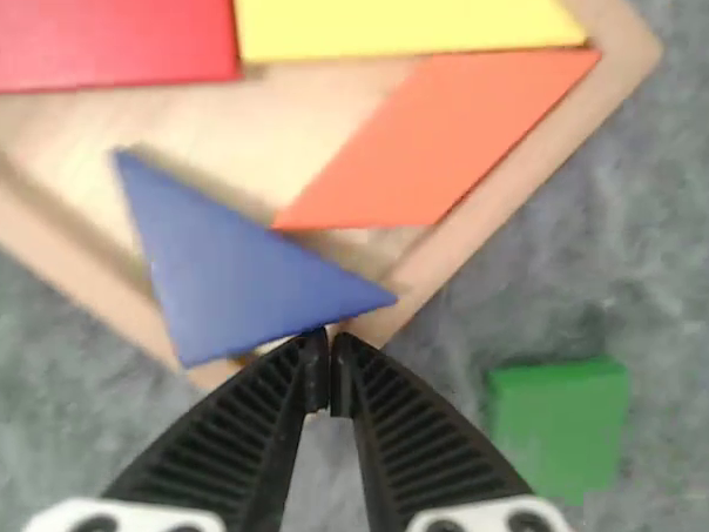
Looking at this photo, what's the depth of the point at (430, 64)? The camera is 4 in from the point at (430, 64).
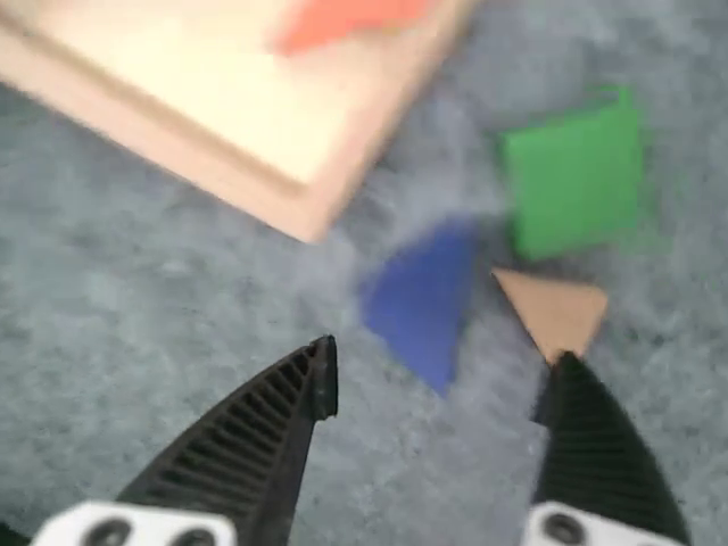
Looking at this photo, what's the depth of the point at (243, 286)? The camera is 6 in from the point at (243, 286).
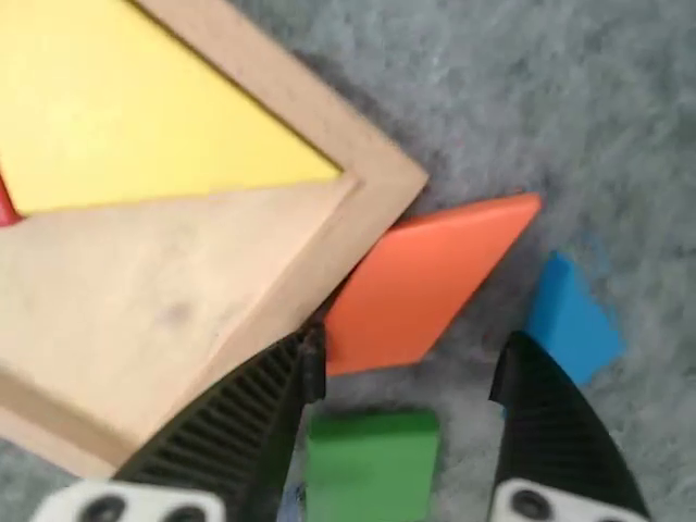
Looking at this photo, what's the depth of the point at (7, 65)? The camera is 4 in from the point at (7, 65).
